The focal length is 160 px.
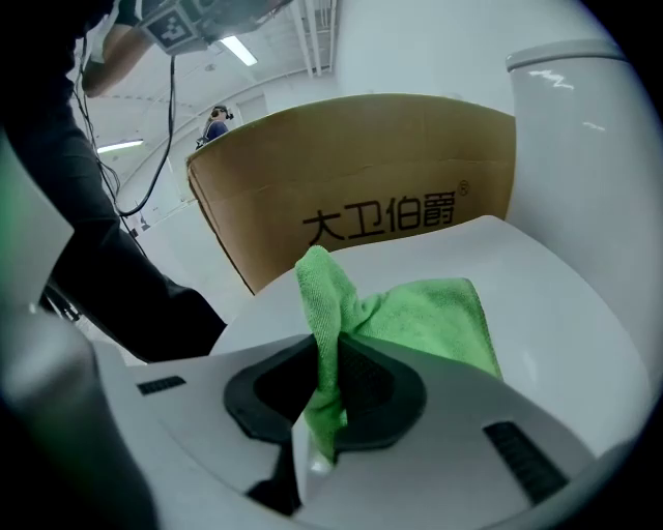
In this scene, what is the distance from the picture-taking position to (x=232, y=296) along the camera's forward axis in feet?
3.64

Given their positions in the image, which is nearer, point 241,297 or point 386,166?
point 386,166

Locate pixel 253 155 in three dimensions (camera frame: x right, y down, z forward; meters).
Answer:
(-0.140, -0.189, 0.237)

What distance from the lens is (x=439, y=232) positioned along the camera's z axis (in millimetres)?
215

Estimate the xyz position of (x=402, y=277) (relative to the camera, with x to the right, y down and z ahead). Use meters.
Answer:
(0.086, 0.022, 0.174)

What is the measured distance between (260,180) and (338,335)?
0.30 metres

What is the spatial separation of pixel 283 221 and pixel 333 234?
10.9 centimetres

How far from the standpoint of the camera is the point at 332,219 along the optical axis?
1.033 ft

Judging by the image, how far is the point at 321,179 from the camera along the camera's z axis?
27.1 cm

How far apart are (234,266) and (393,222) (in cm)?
41.3

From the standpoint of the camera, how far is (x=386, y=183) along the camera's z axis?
274mm

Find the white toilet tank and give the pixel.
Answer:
(580, 125)

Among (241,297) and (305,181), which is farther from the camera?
(241,297)

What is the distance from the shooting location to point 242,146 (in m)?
0.22

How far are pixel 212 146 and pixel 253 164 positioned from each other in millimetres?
93

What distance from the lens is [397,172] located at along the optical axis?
0.857ft

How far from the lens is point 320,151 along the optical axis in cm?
24.2

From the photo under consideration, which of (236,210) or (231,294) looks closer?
(236,210)
